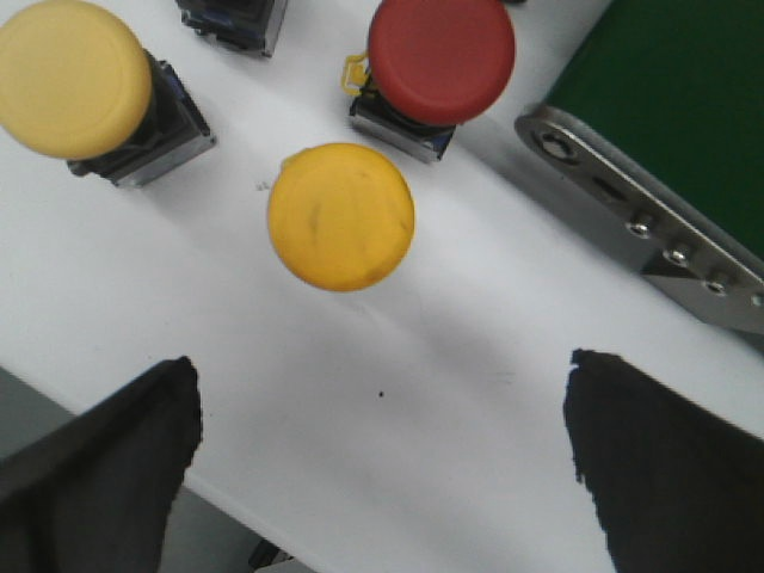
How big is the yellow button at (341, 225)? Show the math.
Real size ≈ 3.8 cm
Opposite edges: (341, 143), (341, 290)
Size in pixels = 290 − 143 = 147 px
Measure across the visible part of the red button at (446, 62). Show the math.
Real size ≈ 3.7 cm
Opposite edges: (370, 62), (513, 62)
Size in pixels = 513 − 370 = 143 px
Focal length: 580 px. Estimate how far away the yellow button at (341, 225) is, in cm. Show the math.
Depth = focal length × real size ÷ size in pixels = 580 × 3.8 ÷ 147 = 15.0 cm
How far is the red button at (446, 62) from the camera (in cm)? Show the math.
Depth = focal length × real size ÷ size in pixels = 580 × 3.7 ÷ 143 = 15.0 cm
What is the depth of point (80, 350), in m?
0.21
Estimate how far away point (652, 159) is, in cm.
15.9
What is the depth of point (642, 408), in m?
0.09
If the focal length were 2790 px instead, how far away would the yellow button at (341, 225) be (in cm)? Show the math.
Depth = focal length × real size ÷ size in pixels = 2790 × 3.8 ÷ 147 = 72.1 cm
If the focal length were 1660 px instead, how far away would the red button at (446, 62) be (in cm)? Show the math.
Depth = focal length × real size ÷ size in pixels = 1660 × 3.7 ÷ 143 = 43.0 cm
